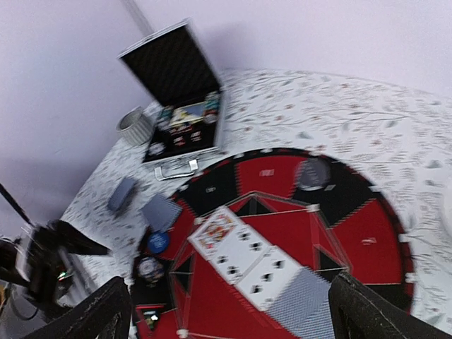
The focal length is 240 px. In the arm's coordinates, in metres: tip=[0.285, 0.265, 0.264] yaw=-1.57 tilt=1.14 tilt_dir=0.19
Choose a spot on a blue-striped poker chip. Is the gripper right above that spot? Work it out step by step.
Blue-striped poker chip: pixel (159, 240)
Going straight down, the gripper lands at: (301, 312)
Offset right in the picture ≈ -0.245 m
Offset up in the picture ≈ 0.146 m
Picture right, in the arm's axes = (cos(yaw), sin(yaw)) = (cos(-1.57), sin(-1.57)) = (0.001, -1.000)
Picture up, in the arm's axes = (-sin(yaw), cos(yaw)) = (1.000, 0.001)
Move = offset right × picture right + offset up × picture up = -0.245 × (0.001, -1.000) + 0.146 × (1.000, 0.001) = (0.146, 0.245) m
New position = tip + move = (0.285, 0.265) + (0.146, 0.245) = (0.431, 0.510) m
Length of the move = √(0.146² + 0.245²) = 0.285 m
Lined up (within 0.02 m)? 0.285 ≥ 0.02, so no
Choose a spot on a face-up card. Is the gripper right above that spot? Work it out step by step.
Face-up card: pixel (261, 286)
Going straight down, the gripper lands at: (301, 312)
Offset right in the picture ≈ -0.053 m
Offset up in the picture ≈ 0.045 m
Picture right, in the arm's axes = (cos(yaw), sin(yaw)) = (cos(-1.57), sin(-1.57)) = (0.001, -1.000)
Picture up, in the arm's axes = (-sin(yaw), cos(yaw)) = (1.000, 0.001)
Move = offset right × picture right + offset up × picture up = -0.053 × (0.001, -1.000) + 0.045 × (1.000, 0.001) = (0.045, 0.053) m
New position = tip + move = (0.285, 0.265) + (0.045, 0.053) = (0.330, 0.318) m
Length of the move = √(0.045² + 0.053²) = 0.070 m
Lined up (within 0.02 m)? 0.070 ≥ 0.02, so no
